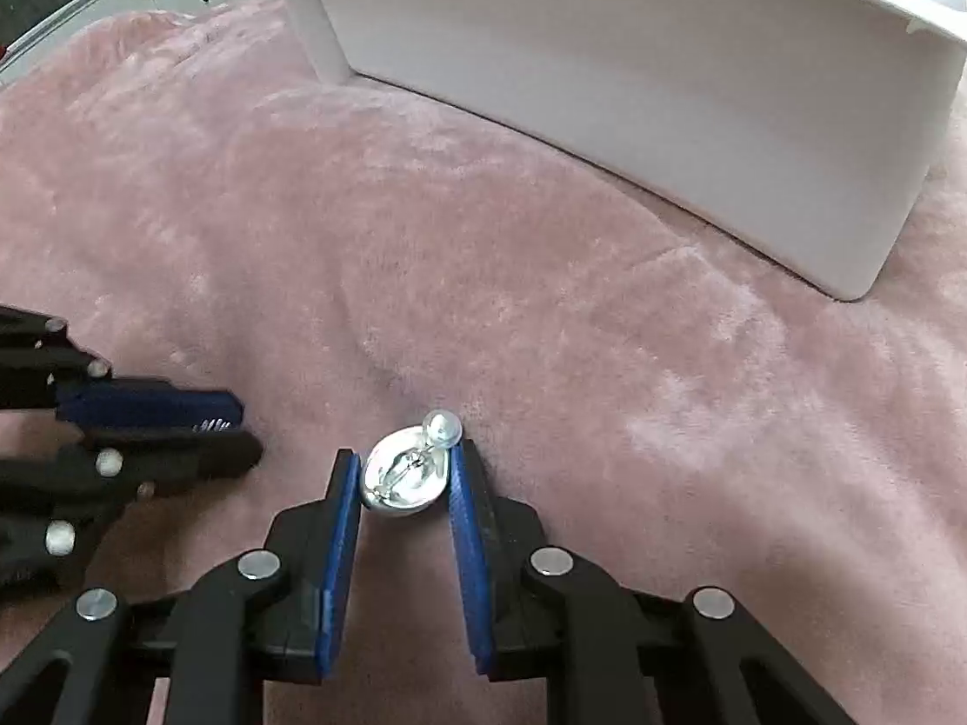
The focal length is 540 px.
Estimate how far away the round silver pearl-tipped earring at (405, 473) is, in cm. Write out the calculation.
Actual size: about 2.2 cm
Edge pixels: (394, 515), (418, 426)
Size in the image = sqrt((418 - 394)^2 + (515 - 426)^2) = 92 px
Depth = focal length * actual size / size in the image = 540 * 2.2 / 92 = 12.9 cm
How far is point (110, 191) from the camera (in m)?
0.29
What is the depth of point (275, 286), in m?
0.18
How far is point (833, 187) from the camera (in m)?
0.10
